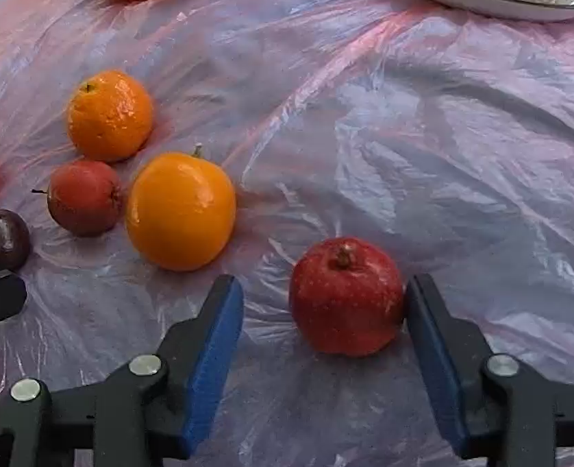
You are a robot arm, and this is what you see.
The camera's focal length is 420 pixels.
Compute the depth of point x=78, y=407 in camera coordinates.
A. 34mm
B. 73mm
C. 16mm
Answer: B
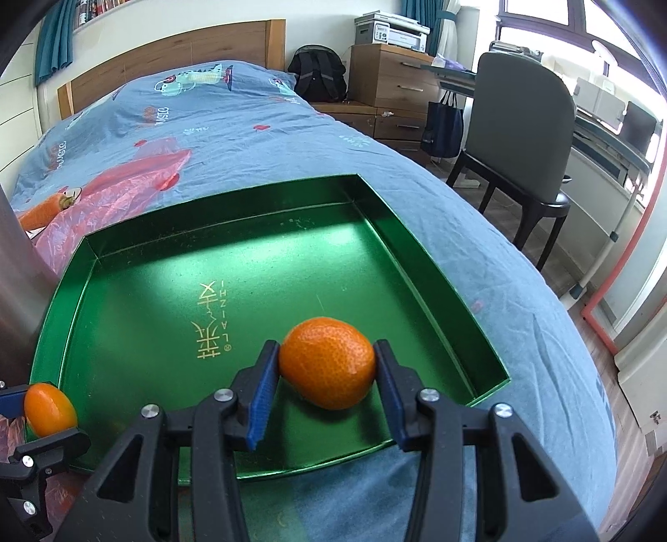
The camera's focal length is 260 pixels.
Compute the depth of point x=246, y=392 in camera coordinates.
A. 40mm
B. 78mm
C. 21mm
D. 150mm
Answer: B
